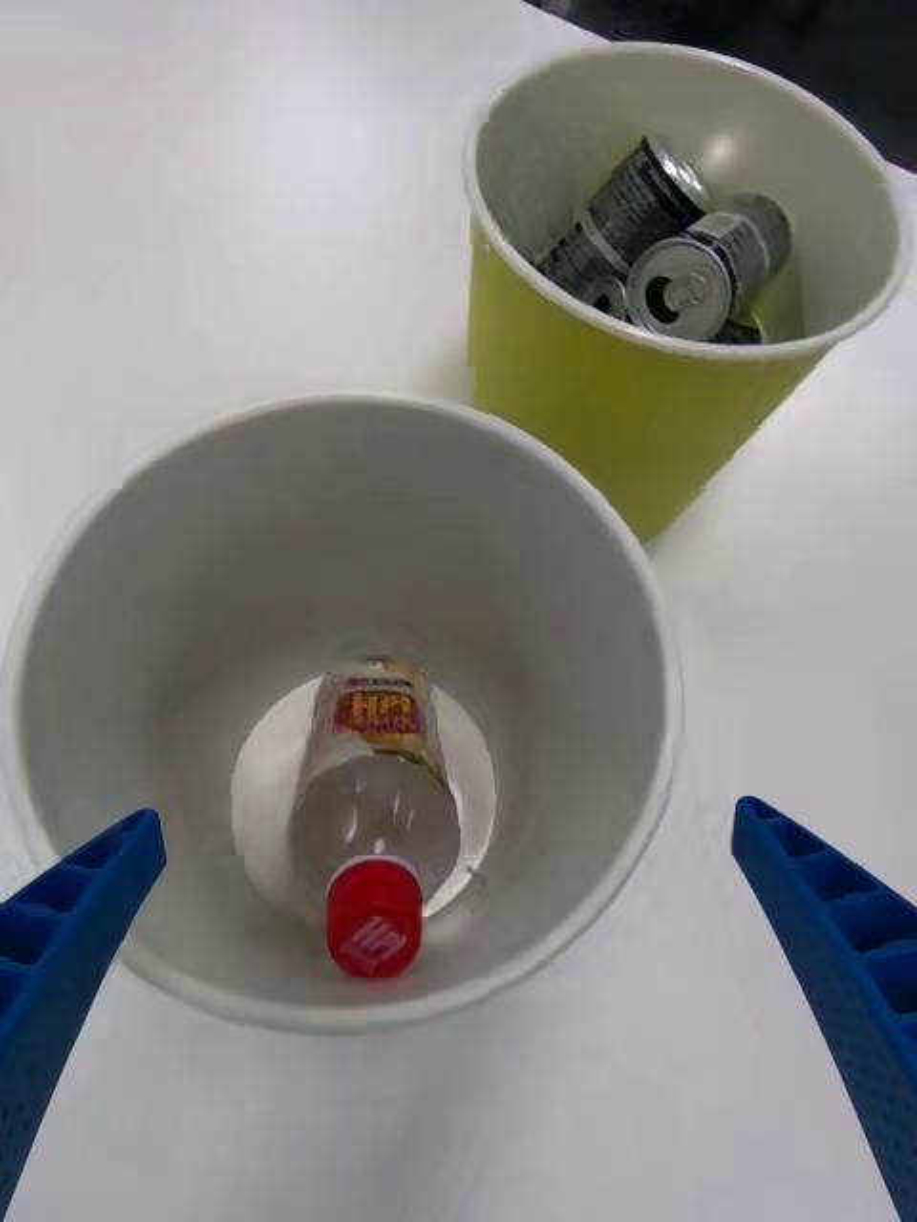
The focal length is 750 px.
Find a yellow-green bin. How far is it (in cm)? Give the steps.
Pixel: (650, 426)
Endpoints: (496, 98), (789, 391)
Size in the image = √((789 − 496)² + (391 − 98)²) = 414 px
Real size ≈ 19.5 cm
Distance = focal length × real size ÷ size in the image = 750 × 19.5 ÷ 414 = 35.3 cm
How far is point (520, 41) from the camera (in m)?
0.743
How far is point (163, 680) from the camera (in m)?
0.307
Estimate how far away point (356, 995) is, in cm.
21.2
